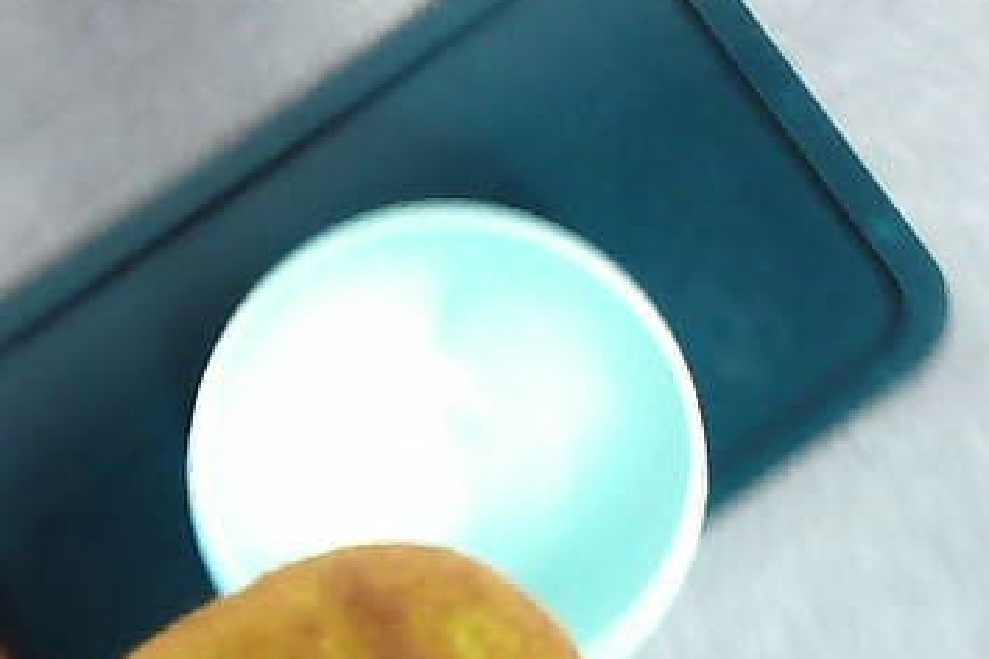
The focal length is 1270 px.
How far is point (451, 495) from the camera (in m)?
0.35
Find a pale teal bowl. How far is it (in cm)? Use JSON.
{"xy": [448, 375], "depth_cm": 34.7}
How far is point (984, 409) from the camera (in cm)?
35.8
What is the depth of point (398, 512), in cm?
34.9
